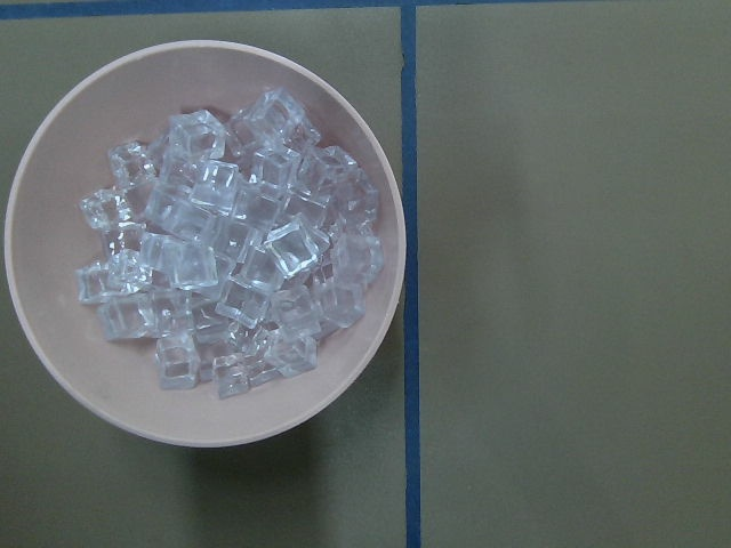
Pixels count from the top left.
> Tell me the distance from the viewpoint to the spot at pixel (312, 273).
1. 91 centimeters 2. 53 centimeters 3. 31 centimeters 4. 18 centimeters
3.
> what is distance of the spot at pixel (663, 190) to the camera
1. 35 centimeters 2. 17 centimeters
1.
> Need to know the nearer one: the spot at pixel (74, 263) or the spot at pixel (297, 498).
1. the spot at pixel (74, 263) 2. the spot at pixel (297, 498)
1.
> Depth estimate for the spot at pixel (557, 186), please.
1. 20 centimeters 2. 35 centimeters
2.
> Estimate depth: the spot at pixel (406, 440).
1. 36 centimeters 2. 170 centimeters 3. 78 centimeters
1.
> What's the z-distance of the spot at pixel (499, 443) from the camera?
1. 8 centimeters 2. 36 centimeters 3. 22 centimeters 4. 14 centimeters
2.
